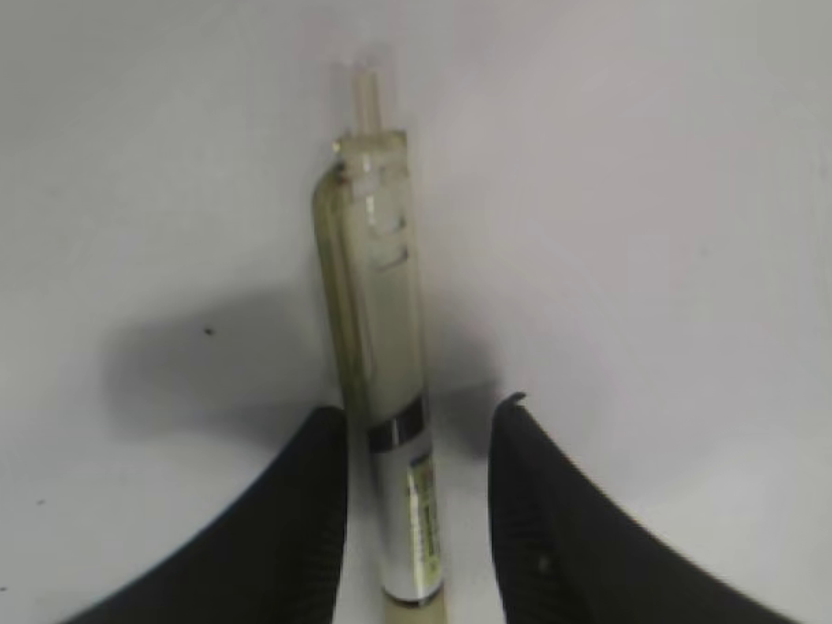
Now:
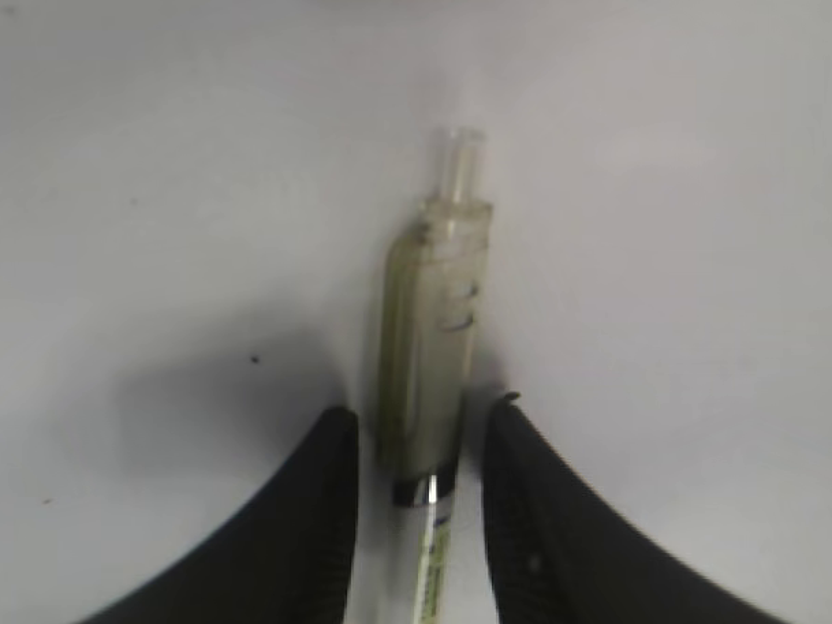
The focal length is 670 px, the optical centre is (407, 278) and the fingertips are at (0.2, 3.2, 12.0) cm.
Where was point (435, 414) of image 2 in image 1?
[390, 355]
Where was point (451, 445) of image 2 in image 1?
[416, 389]
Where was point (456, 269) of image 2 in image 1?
[380, 204]
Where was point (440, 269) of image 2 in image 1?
[364, 207]
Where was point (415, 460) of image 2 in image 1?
[380, 402]
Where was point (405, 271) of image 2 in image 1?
[330, 214]
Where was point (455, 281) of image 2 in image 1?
[381, 217]
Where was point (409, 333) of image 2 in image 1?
[349, 279]
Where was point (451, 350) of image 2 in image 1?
[393, 290]
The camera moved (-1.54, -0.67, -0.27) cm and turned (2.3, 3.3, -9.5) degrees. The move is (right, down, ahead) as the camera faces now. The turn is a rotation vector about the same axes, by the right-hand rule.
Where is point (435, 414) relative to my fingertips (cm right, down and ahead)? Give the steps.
Same point in image 1: (390, 355)
Lens distortion: small
Corrected for the turn = (390, 355) rotated by (-2.3, -3.3, 9.5) degrees = (336, 375)
Parallax in x = 336 - 435 = -99 px
Pixels from centre = 336 - 407 = -71 px
Depth = (focal length × move right - pixels from centre × move ahead) / parallax = (670 × (-1.54) - (-71) × (-0.27)) / (-99) = (-1031.8 - 19.17) / (-99) = -1050.97 / (-99) = 10.6 cm
Right of the camera = (x - centre x) × depth / focal length = (435 - 407) × 10.6 / 670 = 0.4 cm
Down from the camera = (y - centre y) × depth / focal length = (414 - 278) × 10.6 / 670 = 2.2 cm
Offset = (right, down, depth) - fingertips = (0.4, 2.2, 10.6) - (0.2, 3.2, 12.0) = (0.2, -1.0, -1.4) cm
If I closed now, would that point be between the fingertips? maybe
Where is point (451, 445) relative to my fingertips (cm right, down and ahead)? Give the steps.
Same point in image 1: (416, 389)
Lens distortion: small
Corrected for the turn = (416, 389) rotated by (-2.3, -3.3, 9.5) degrees = (357, 414)
Parallax in x = 357 - 451 = -94 px
Pixels from centre = 357 - 407 = -50 px
Depth = (focal length × move right - pixels from centre × move ahead) / parallax = (670 × (-1.54) - (-50) × (-0.27)) / (-94) = (-1031.8 - 13.5) / (-94) = -1045.3 / (-94) = 11.1 cm
Right of the camera = (x - centre x) × depth / focal length = (451 - 407) × 11.1 / 670 = 0.7 cm
Down from the camera = (y - centre y) × depth / focal length = (445 - 278) × 11.1 / 670 = 2.8 cm
Offset = (right, down, depth) - fingertips = (0.7, 2.8, 11.1) - (0.2, 3.2, 12.0) = (0.5, -0.4, -0.9) cm
If I closed now, would that point be between the fingertips? yes
